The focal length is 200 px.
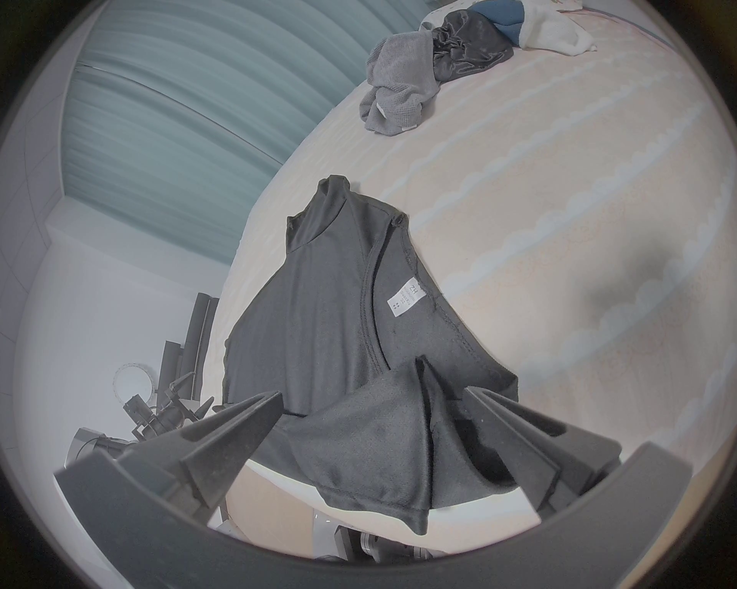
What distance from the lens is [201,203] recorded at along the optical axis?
144.8cm

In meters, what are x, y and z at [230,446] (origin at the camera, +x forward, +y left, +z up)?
(0.050, 0.048, -0.053)

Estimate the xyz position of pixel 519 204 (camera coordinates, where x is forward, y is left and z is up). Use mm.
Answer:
(121, -116, 69)

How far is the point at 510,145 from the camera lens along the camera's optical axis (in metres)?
0.135

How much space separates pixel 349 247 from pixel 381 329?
119 mm

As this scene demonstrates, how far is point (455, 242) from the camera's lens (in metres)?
0.152

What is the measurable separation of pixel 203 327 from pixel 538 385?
8.492 ft

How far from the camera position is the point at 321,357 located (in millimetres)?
214

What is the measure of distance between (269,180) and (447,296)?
183.5cm

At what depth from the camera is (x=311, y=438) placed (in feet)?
0.561

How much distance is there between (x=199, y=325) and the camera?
1.775m

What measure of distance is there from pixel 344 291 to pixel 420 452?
6.58 inches

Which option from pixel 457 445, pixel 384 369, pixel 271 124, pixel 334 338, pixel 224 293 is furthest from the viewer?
pixel 271 124

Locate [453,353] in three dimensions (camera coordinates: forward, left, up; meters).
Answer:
(0.124, -0.058, -0.040)

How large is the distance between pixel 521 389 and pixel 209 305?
2.637 m

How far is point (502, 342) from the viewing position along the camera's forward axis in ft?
0.354

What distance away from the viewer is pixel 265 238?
1.895 ft

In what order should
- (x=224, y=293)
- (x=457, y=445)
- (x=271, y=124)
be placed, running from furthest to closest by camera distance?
(x=271, y=124)
(x=224, y=293)
(x=457, y=445)

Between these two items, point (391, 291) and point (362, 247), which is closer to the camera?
point (391, 291)

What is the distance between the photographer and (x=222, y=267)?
2210 mm

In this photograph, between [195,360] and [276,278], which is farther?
[195,360]

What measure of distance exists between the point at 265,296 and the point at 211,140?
1.618 metres

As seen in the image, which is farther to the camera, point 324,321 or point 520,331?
point 324,321
